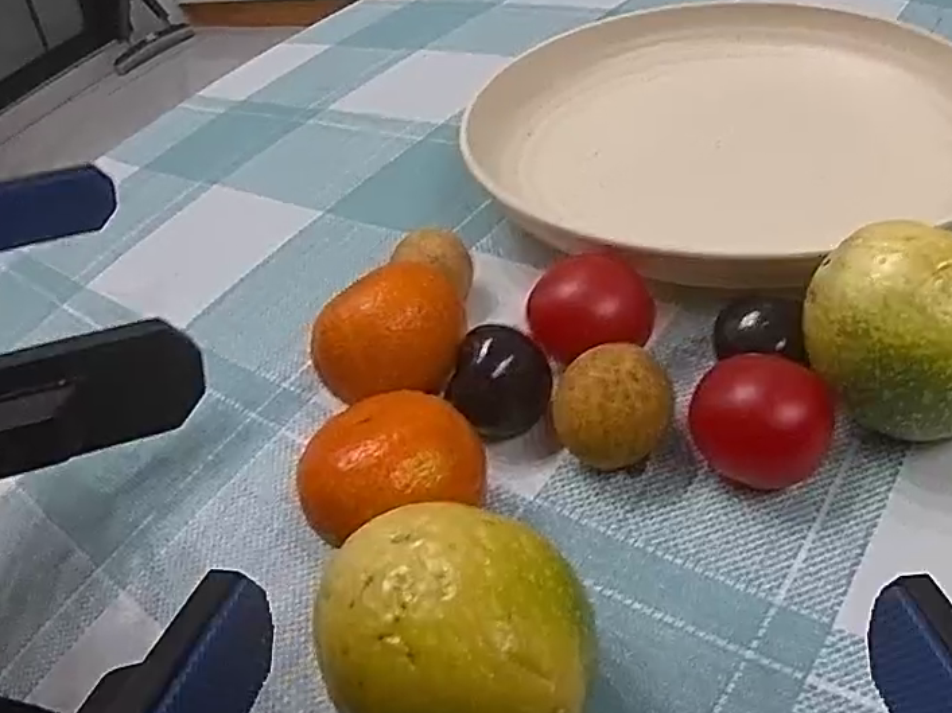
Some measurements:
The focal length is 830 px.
**Pulled directly away from the camera, would the yellow-green fruit at pixel (451, 626) lead the way ahead of the small tan fruit at pixel (616, 394)?**
no

**Once the image is turned upside down by a half-turn rotation, is the tomato at pixel (758, 413) on the right or left of the yellow-green fruit at pixel (451, 626)?**
left

**Seen from the reverse side of a transparent slide of this photo, which side of the small tan fruit at pixel (616, 394) is the yellow-green fruit at pixel (451, 626) on: right or left?**
right

**If the items were numbered upward starting from the bottom of the picture, which of the tomato at pixel (758, 413) or the yellow-green fruit at pixel (451, 626) gets the larger number?**
the tomato

